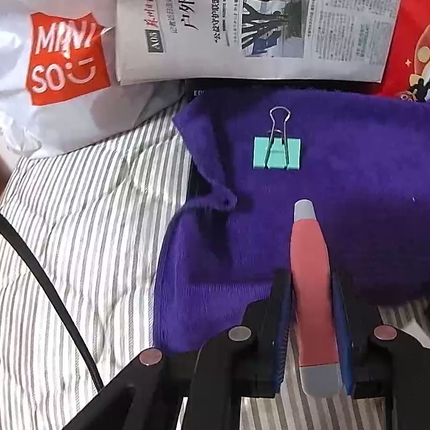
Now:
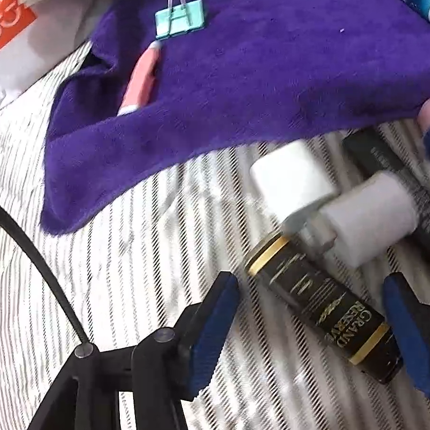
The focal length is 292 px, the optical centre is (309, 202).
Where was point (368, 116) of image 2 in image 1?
out of view
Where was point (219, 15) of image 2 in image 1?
[308, 153]
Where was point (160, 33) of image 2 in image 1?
[257, 163]
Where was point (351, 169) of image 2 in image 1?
[428, 324]
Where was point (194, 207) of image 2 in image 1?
hidden
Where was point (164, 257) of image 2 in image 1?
hidden
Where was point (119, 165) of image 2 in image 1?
hidden
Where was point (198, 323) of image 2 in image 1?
on the gripper
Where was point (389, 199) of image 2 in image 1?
out of view
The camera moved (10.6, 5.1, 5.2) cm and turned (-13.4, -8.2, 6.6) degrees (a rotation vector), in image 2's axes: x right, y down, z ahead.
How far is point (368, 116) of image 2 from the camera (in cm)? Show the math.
Same point in image 1: out of view, so can't triangulate
Estimated depth ≈ 14.7 cm
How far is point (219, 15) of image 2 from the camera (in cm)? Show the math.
Same point in image 1: (308, 153)
Lens distortion: too large to triangulate
Estimated depth ≈ 20.3 cm
